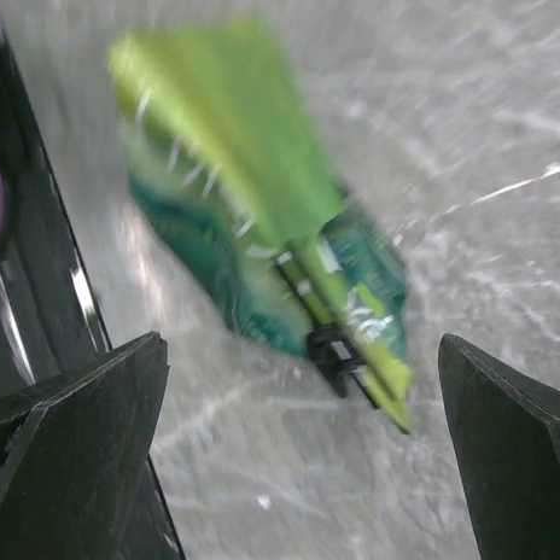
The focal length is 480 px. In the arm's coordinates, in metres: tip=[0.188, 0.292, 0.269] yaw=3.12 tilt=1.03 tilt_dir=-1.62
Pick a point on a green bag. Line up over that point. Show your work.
Green bag: pixel (232, 180)
Where the gripper would land: (300, 354)
Gap right in the picture ≈ -0.031 m
Gap up in the picture ≈ 0.075 m
Picture right, in the arm's axes = (cos(yaw), sin(yaw)) = (cos(3.12), sin(3.12)) = (-1.000, 0.022)
Picture up, in the arm's axes = (-sin(yaw), cos(yaw)) = (-0.022, -1.000)
Move = gap right × picture right + gap up × picture up = -0.031 × (-1.000, 0.022) + 0.075 × (-0.022, -1.000) = (0.029, -0.076) m
New position = tip + move = (0.188, 0.292) + (0.029, -0.076) = (0.217, 0.216) m
Distance to move = √(0.029² + (-0.076)²) = 0.081 m
Already lined up (within 0.02 m)? 0.081 ≥ 0.02, so no
